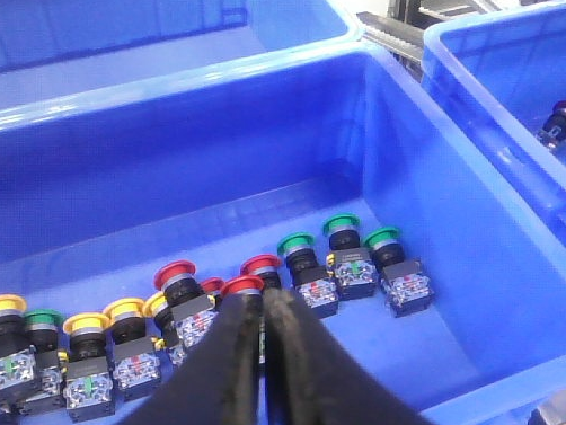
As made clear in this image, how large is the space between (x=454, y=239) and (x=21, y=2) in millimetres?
575

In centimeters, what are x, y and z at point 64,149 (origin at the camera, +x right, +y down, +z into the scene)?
(-18.1, -5.2, 45.2)

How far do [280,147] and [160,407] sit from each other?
48.7 centimetres

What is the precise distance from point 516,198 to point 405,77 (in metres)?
0.146

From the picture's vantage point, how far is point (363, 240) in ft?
1.803

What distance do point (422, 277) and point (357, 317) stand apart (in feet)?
0.221

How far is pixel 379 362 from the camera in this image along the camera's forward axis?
47.9cm

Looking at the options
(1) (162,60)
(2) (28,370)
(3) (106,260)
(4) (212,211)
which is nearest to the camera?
(2) (28,370)

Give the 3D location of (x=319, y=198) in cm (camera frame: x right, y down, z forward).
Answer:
(3.9, -1.5, 59.2)

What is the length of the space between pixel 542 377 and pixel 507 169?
0.183 m

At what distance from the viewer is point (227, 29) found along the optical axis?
790 millimetres

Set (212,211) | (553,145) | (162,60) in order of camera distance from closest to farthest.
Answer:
1. (212,211)
2. (553,145)
3. (162,60)

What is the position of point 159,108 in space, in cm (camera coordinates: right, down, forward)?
(-10.4, -8.7, 45.9)

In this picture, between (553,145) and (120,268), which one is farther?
(553,145)

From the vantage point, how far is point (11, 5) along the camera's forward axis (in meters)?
0.661

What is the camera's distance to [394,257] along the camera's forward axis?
1.687 feet

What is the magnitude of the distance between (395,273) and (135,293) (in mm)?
238

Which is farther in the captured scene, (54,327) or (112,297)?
(112,297)

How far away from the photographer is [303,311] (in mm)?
107

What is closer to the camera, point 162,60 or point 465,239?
point 465,239

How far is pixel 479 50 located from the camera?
1.827ft

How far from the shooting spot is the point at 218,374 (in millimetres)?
83

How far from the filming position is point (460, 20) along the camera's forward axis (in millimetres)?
535
